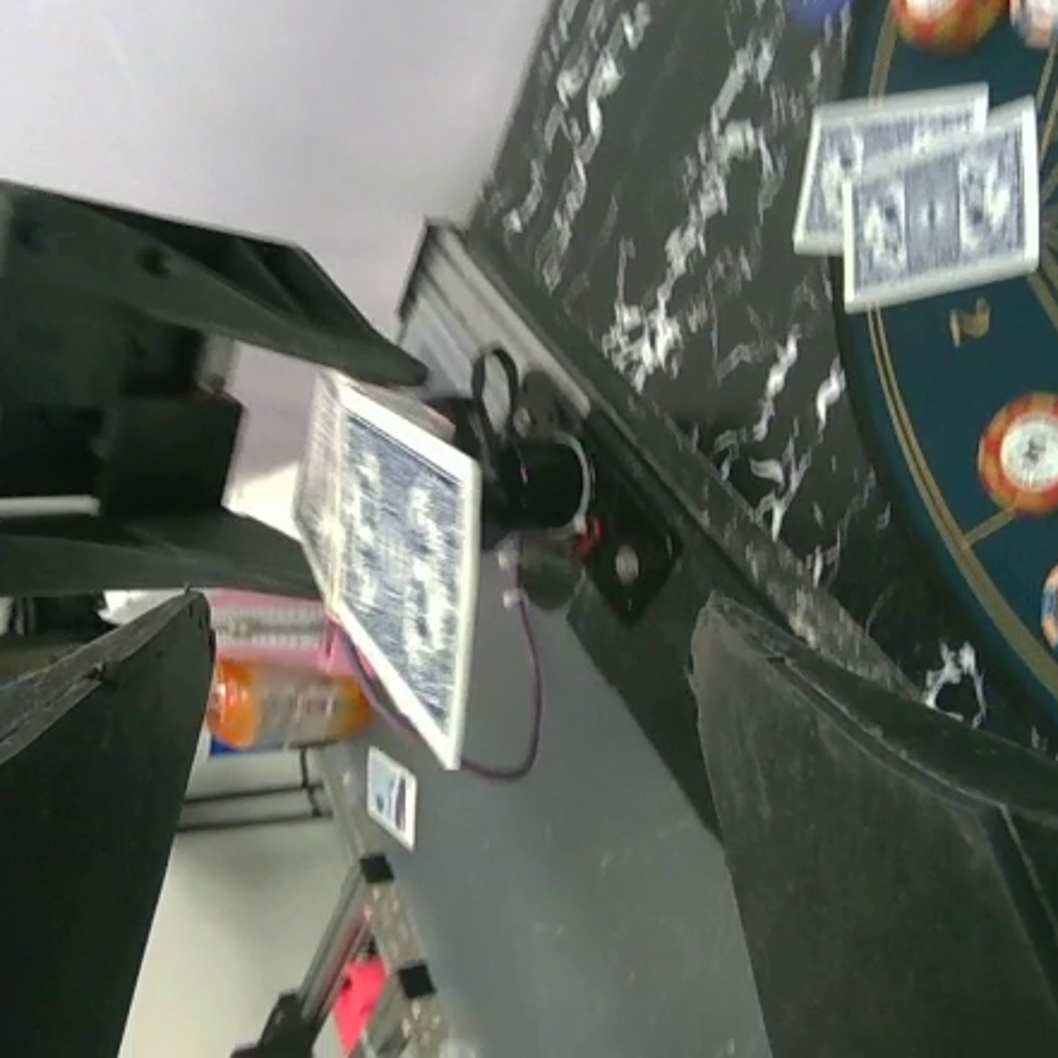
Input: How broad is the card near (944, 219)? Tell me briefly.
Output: Edge to edge, the card near (944, 219) spans 84 mm.
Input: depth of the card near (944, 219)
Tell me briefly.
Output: The card near (944, 219) lies at roughly 394 mm from the camera.
